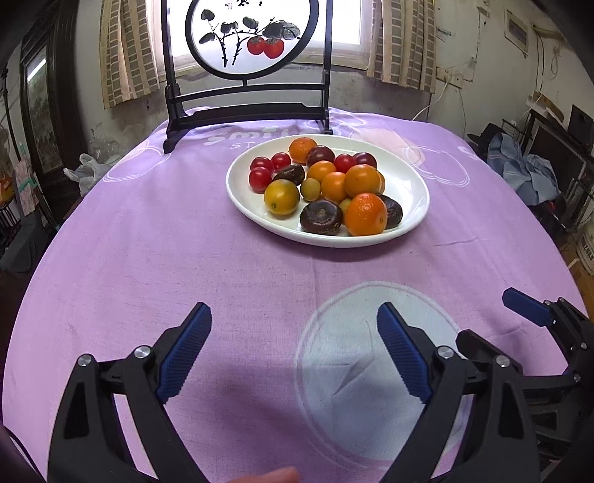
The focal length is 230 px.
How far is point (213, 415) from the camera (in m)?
0.119
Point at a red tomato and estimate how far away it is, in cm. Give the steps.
Pixel: (260, 177)
Edge pixels: (252, 188), (266, 168)
Size in the image = √((266 − 252)² + (188 − 168)²) = 24 px
True size ≈ 3.0 cm
Depth = focal length × true size ÷ size in the image = 230 × 3.0 ÷ 24 = 28.8 cm
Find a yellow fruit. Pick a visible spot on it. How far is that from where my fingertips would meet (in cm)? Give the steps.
Where the fingertips would meet: pixel (293, 304), depth ≈ 13.1 cm
Yellow fruit: pixel (281, 195), depth ≈ 22.7 cm
Ahead = object depth − fingertip depth = 22.7 − 13.1 = 9.6 cm
Right of the fingertips ≈ -1.2 cm
Down from the fingertips ≈ -8.5 cm
Distance = √(ahead² + right² + down²) = √(9.6² + (-1.2)² + (-8.5)²) = 12.9 cm
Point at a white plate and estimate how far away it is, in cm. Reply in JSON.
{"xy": [405, 187], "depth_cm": 28.4}
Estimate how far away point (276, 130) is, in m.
0.441
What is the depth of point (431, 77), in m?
0.667
